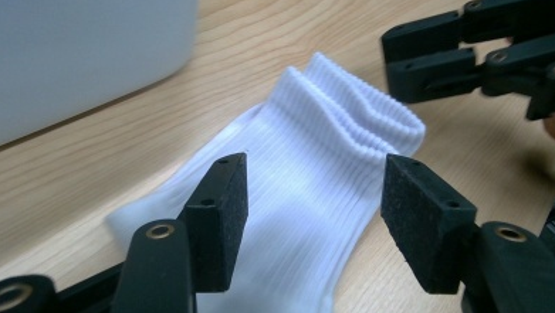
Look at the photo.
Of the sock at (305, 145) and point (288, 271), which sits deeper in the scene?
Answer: the sock at (305, 145)
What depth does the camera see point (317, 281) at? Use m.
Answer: 0.177 m
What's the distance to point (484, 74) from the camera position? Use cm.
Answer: 18.9 cm
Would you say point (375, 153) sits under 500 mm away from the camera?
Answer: yes
